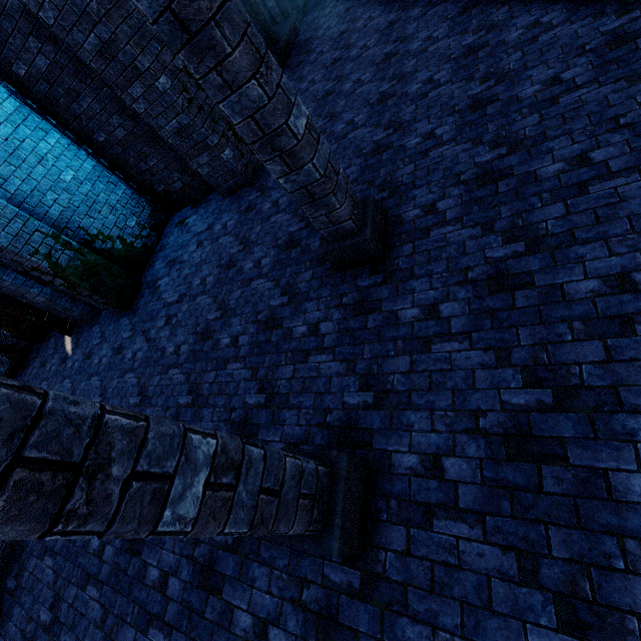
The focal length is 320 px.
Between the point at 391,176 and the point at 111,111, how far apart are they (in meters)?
6.34

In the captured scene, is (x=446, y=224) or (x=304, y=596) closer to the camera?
(x=304, y=596)

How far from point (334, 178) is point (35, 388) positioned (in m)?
3.04

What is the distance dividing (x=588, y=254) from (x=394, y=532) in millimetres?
2902

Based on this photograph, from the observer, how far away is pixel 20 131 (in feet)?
22.0

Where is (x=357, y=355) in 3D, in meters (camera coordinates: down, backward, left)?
(0.39, -3.63, -0.41)

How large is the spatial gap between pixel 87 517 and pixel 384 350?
2.78m

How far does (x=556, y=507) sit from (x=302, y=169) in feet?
11.2

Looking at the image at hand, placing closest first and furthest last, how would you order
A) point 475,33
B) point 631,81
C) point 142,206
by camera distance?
point 631,81 < point 475,33 < point 142,206

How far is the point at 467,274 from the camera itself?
11.0 ft

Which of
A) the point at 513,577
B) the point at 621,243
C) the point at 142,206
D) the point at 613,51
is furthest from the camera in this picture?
the point at 142,206

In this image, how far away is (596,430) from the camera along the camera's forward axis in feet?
7.39

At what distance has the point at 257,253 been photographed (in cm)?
582

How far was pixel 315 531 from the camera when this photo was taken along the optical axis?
2383 millimetres

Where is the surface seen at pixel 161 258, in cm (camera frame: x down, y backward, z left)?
(-161, -835, 414)

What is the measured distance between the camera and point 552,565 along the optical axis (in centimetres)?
206

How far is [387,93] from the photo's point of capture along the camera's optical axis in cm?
598

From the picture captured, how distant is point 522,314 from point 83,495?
3.25m

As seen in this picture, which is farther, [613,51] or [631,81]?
[613,51]

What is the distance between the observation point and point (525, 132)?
3807 mm

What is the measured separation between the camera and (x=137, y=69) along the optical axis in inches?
219

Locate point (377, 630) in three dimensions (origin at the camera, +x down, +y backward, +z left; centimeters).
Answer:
(232, -239, -42)

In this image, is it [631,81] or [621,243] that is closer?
[621,243]
